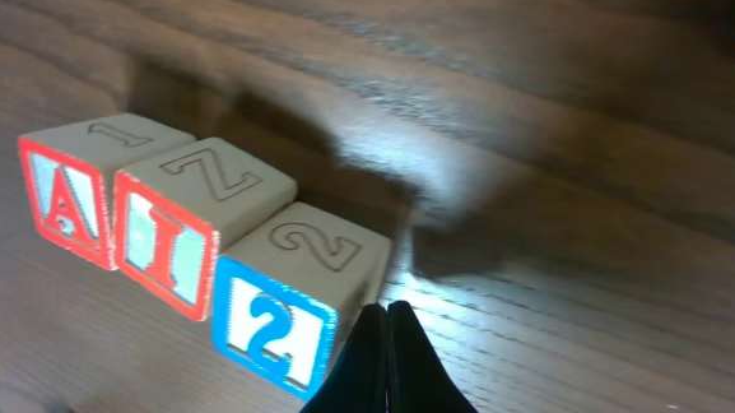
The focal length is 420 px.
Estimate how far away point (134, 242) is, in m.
0.097
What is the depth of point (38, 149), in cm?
10.0
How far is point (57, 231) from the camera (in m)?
0.109
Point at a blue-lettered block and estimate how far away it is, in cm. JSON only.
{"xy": [301, 272], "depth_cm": 8.7}
